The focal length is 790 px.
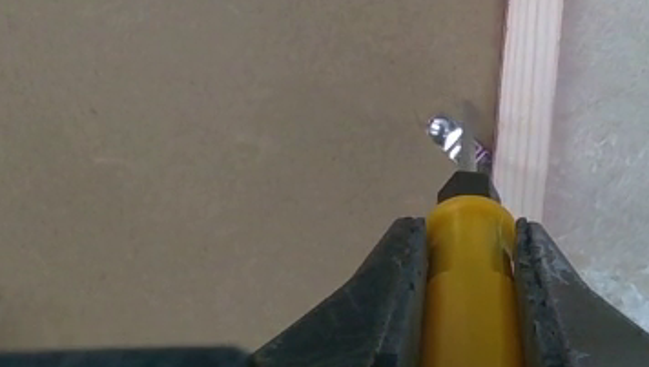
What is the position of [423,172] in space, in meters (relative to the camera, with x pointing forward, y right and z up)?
(0.210, 0.027, 0.003)

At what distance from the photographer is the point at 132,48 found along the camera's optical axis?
216 millimetres

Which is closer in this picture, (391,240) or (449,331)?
(449,331)

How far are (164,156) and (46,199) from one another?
0.033 metres

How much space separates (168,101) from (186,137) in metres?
0.011

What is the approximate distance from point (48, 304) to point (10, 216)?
25mm

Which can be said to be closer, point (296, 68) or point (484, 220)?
point (484, 220)

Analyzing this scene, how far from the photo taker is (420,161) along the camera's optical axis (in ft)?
0.687

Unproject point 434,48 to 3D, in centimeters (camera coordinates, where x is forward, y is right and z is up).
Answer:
(20.6, 2.9, 3.5)

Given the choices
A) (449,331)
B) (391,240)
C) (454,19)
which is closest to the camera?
(449,331)

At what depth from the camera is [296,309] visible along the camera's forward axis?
22.0 cm

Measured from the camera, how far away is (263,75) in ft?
0.696

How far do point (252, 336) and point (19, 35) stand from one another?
99 millimetres

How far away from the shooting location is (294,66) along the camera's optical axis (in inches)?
8.30

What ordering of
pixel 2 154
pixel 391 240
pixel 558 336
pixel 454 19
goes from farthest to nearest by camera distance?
pixel 2 154 > pixel 454 19 > pixel 391 240 > pixel 558 336

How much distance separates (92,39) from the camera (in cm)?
21.7

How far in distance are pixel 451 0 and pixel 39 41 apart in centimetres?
10.7

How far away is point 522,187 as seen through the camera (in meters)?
0.207

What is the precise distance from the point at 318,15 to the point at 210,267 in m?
0.072

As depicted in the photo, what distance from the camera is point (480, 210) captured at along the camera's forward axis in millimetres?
130

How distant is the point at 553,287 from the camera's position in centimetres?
10.4

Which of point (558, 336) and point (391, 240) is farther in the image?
point (391, 240)

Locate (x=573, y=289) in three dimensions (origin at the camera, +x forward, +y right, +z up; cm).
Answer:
(10.3, 3.3, -1.4)
